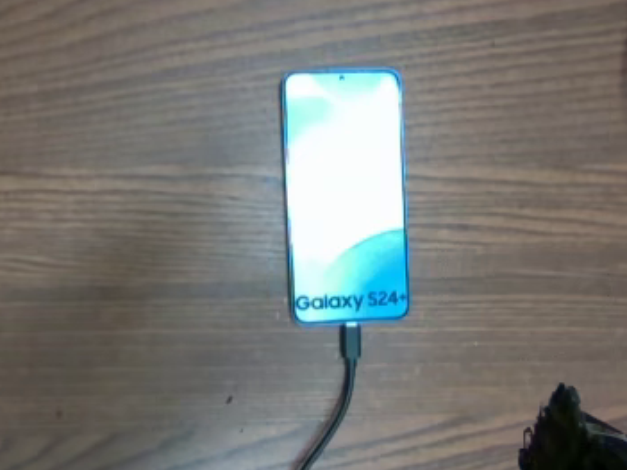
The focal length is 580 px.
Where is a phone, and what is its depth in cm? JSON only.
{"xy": [343, 134], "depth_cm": 36.3}
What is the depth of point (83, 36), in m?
0.355
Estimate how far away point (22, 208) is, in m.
0.352
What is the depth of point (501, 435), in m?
0.381
